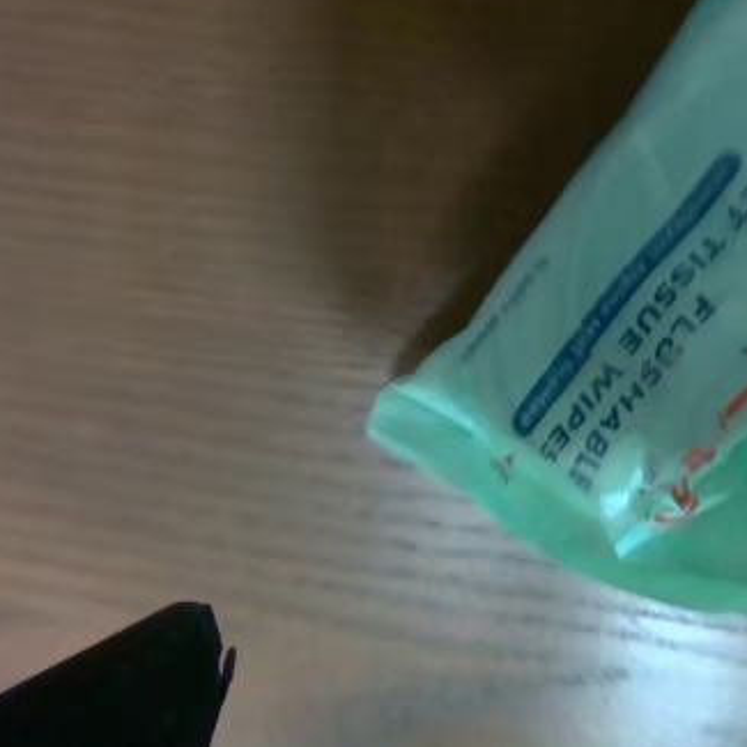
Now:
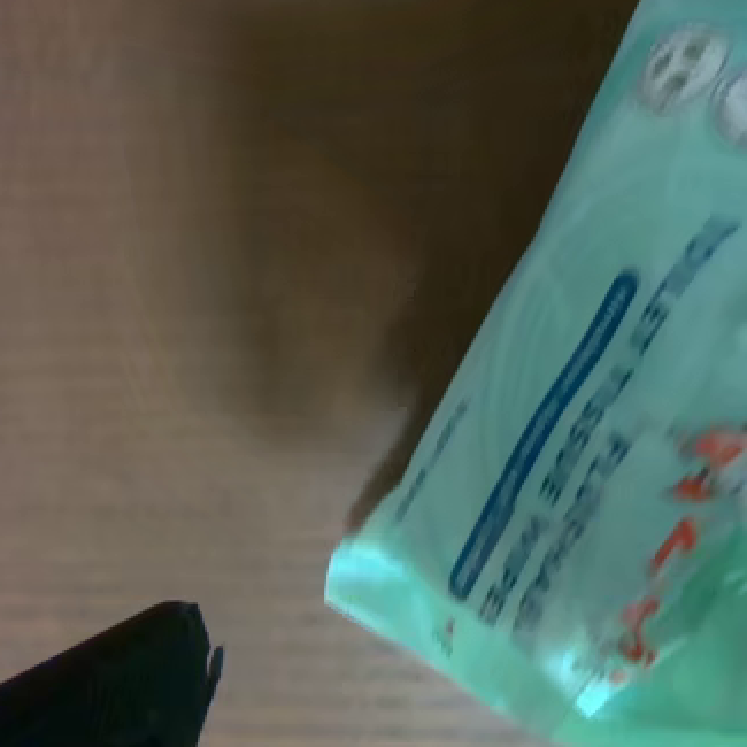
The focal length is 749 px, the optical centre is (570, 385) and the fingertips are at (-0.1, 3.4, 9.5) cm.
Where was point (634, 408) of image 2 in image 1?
[723, 276]
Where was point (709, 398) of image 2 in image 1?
out of view
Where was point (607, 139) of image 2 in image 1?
[724, 25]
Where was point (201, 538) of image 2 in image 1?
[246, 366]
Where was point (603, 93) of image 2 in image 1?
out of view
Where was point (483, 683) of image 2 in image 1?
[521, 521]
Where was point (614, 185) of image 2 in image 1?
[727, 70]
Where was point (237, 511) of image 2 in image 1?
[286, 343]
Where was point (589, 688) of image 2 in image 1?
[635, 527]
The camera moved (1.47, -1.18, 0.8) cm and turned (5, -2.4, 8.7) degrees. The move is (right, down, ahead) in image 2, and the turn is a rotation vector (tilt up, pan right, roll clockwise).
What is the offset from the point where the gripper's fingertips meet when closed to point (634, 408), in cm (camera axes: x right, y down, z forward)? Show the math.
Same point in image 1: (723, 276)
Lens distortion: small
Without the rotation = (723, 276) rotated by (-5, 2.4, -8.7) degrees = (741, 317)
Disparity in x = 741 - 634 = 107 px
Pixels from centre = 741 - 570 = 171 px
Depth = (focal length × move right - pixels from centre × move ahead) / disparity = (749 × 1.47 - 171 × 0.8) / 107 = (1101.03 - 136.8) / 107 = 964.23 / 107 = 9.0 cm
Right of the camera = (x - centre x) × depth / focal length = (634 - 570) × 9.0 / 749 = 0.8 cm
Down from the camera = (y - centre y) × depth / focal length = (408 - 385) × 9.0 / 749 = 0.3 cm
From the fingertips = (right, down, depth) - fingertips = (0.8, 0.3, 9.0) - (-0.1, 3.4, 9.5) = (0.9, -3.1, -0.5) cm
Between the fingers? no
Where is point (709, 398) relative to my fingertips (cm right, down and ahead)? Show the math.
Same point in image 1: out of view, so can't triangulate
Estimated depth ≈ 8.6 cm
Right of the camera = (x - centre x) × depth / focal length = (709 - 570) × 8.6 / 749 = 1.6 cm
Down from the camera = (y - centre y) × depth / focal length = (398 - 385) × 8.6 / 749 = 0.1 cm
From the fingertips = (right, down, depth) - fingertips = (1.6, 0.1, 8.6) - (-0.1, 3.4, 9.5) = (1.7, -3.3, -0.9) cm
Between the fingers? no
